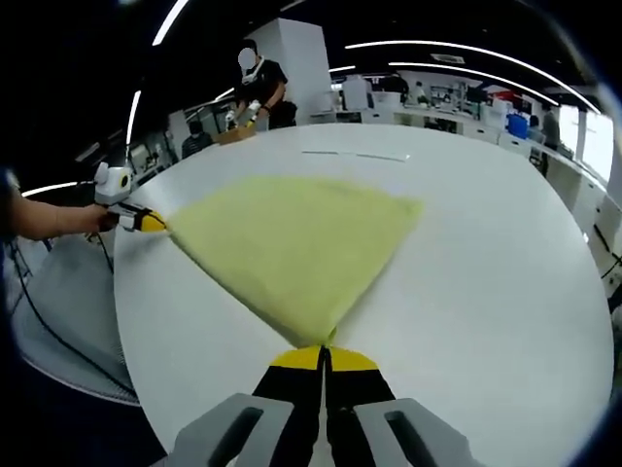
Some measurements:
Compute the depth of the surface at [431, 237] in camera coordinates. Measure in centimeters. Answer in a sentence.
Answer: In camera coordinates, the surface at [431, 237] has a depth of 19.1 cm.
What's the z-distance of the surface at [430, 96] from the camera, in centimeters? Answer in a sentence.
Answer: In camera coordinates, the surface at [430, 96] has a depth of 355.6 cm.
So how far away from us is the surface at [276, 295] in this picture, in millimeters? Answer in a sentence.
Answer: Looking through the camera, the surface at [276, 295] is about 160 mm away.
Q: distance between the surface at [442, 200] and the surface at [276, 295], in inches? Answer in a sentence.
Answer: The direct distance between the surface at [442, 200] and the surface at [276, 295] works out to 9.8 in.
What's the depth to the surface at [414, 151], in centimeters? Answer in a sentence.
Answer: The surface at [414, 151] has a depth from the camera of 45.1 cm.
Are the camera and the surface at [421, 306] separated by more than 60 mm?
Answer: Yes.
